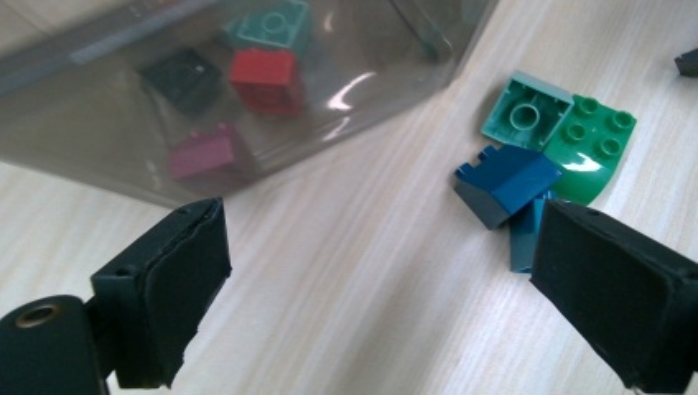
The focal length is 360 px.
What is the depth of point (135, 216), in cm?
20.4
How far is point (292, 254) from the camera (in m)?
0.189
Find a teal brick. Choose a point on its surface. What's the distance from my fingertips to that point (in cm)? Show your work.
Where the fingertips would meet: at (379, 221), depth ≈ 11.4 cm
Teal brick: at (534, 104), depth ≈ 18.2 cm
Forward = object depth - fingertip depth = 18.2 - 11.4 = 6.8 cm
Right of the fingertips ≈ 8.5 cm
Down from the fingertips ≈ -5.5 cm
Distance = √(forward² + right² + down²) = √(6.8² + 8.5² + (-5.5)²) = 12.2 cm
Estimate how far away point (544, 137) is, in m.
0.182
